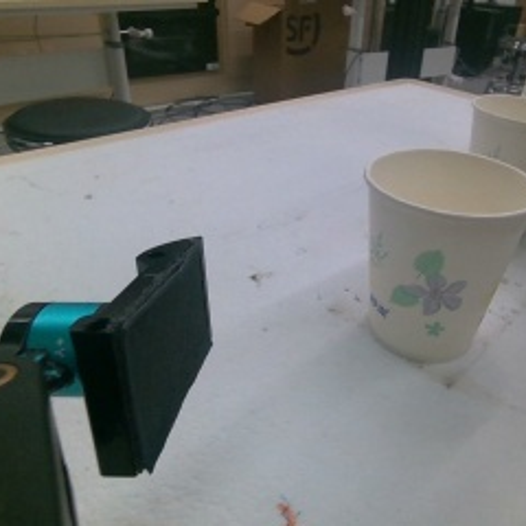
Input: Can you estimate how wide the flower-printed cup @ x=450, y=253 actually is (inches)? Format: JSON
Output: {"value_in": 2.4}
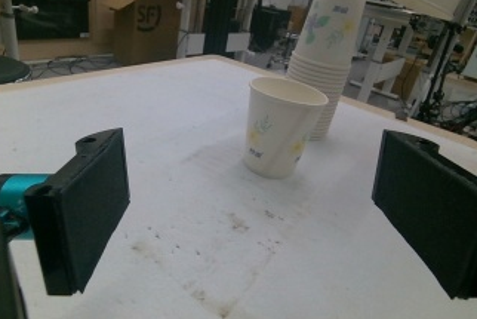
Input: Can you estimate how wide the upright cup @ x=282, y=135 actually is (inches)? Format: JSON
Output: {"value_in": 2.3}
